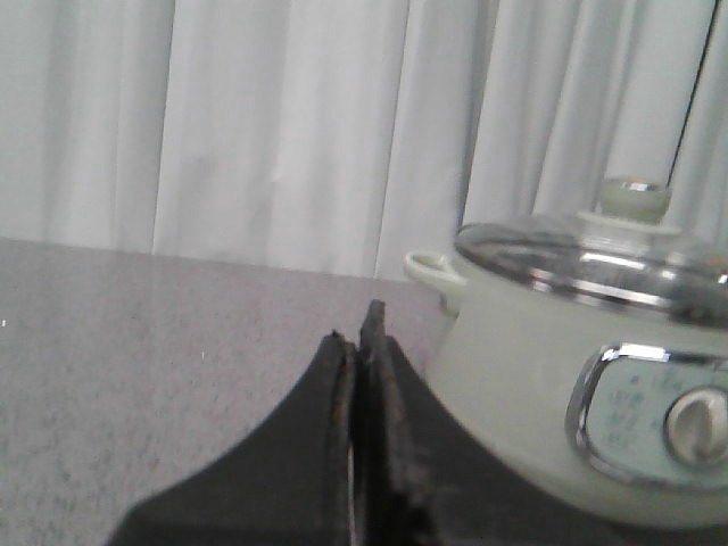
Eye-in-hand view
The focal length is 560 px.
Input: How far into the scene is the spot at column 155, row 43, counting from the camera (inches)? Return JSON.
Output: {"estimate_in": 28.1}
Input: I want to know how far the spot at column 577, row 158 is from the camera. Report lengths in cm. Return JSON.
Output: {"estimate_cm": 78.9}
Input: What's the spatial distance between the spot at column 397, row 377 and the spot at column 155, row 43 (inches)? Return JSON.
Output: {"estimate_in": 28.5}
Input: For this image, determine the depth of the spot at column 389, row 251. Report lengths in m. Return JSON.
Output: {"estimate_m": 0.805}
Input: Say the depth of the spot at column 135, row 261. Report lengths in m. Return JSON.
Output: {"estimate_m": 0.755}
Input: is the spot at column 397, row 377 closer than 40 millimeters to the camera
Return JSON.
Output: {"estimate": false}
